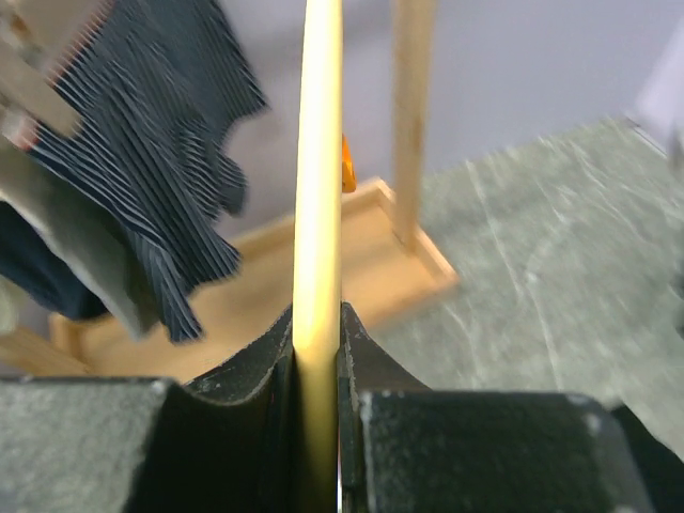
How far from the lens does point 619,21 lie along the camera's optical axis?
0.682 meters

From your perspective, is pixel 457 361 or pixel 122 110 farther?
pixel 457 361

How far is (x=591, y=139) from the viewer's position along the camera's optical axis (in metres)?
0.815

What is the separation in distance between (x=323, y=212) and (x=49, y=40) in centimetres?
22.5

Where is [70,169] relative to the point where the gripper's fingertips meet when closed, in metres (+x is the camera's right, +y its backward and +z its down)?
(-0.139, -0.072, -0.066)

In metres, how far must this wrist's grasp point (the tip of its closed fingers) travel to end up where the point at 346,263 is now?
0.543

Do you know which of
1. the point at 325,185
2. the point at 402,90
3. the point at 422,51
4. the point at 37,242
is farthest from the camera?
the point at 402,90

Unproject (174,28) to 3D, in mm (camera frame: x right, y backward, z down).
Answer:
(-148, -371, -207)

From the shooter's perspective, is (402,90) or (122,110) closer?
(122,110)

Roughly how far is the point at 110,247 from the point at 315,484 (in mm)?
258

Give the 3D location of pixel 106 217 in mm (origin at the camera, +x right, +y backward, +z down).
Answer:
(-161, -285, -29)

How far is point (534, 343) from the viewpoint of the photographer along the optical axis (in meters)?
0.591

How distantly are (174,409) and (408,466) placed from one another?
0.90 inches

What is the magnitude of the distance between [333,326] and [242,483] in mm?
47

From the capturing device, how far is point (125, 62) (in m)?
0.293

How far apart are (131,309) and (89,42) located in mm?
181

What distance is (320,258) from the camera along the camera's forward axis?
0.346 ft

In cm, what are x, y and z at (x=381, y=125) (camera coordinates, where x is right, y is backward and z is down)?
(6.6, -68.3, -21.8)

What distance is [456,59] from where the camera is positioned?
636 mm

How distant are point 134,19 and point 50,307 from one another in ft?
0.726

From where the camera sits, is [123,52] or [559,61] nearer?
[123,52]

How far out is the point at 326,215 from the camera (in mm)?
108

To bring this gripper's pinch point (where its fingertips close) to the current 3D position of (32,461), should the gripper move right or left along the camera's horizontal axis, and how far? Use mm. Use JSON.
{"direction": "left", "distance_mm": 17}

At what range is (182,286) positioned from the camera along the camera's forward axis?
0.334m

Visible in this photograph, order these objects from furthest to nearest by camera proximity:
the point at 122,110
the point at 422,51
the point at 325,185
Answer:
the point at 422,51 → the point at 122,110 → the point at 325,185

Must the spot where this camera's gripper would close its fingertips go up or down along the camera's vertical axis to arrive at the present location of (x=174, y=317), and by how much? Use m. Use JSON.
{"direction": "down", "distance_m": 0.032}

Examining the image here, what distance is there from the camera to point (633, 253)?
0.660 meters
